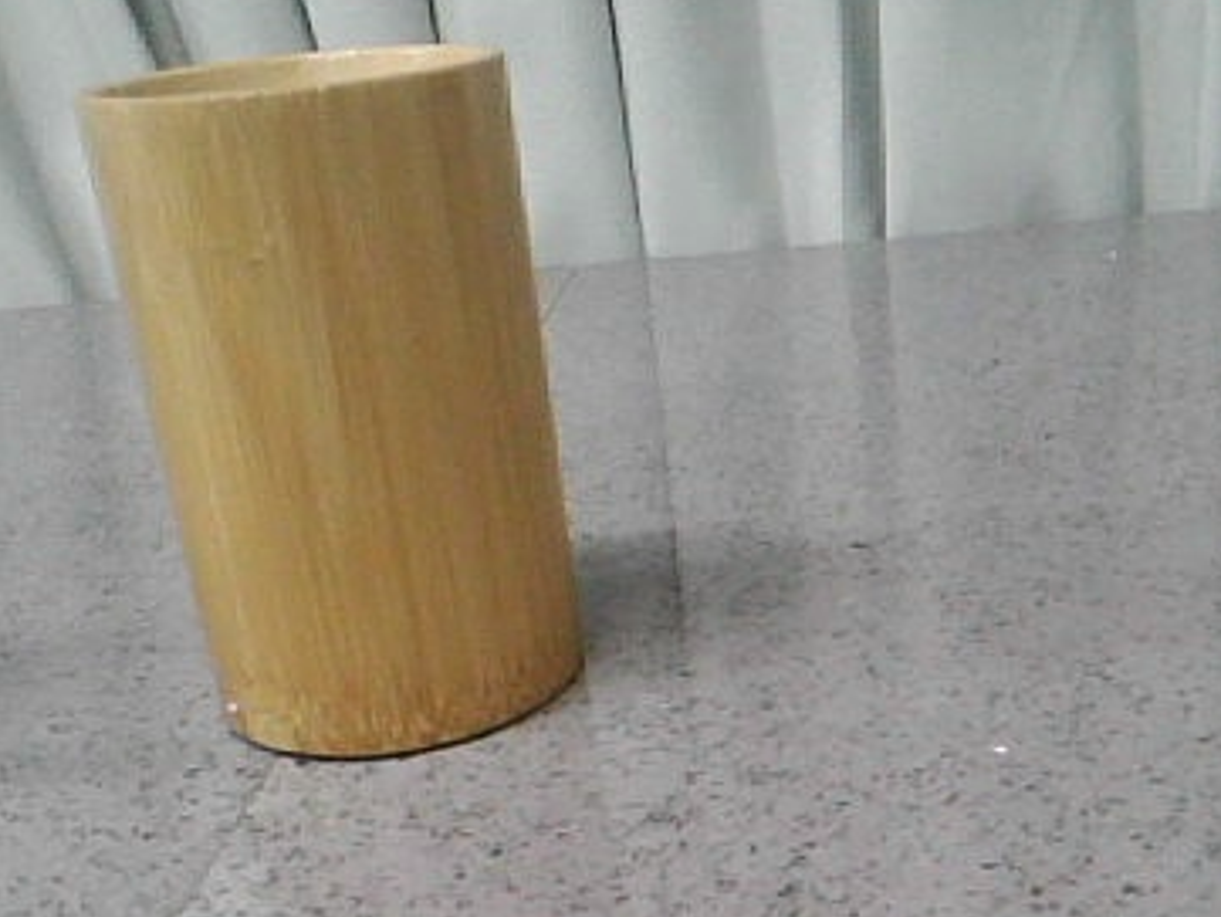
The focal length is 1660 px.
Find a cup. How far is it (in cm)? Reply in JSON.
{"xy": [312, 211], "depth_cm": 29.7}
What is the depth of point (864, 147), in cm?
73.5
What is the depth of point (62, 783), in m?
0.348
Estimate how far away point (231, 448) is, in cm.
31.8
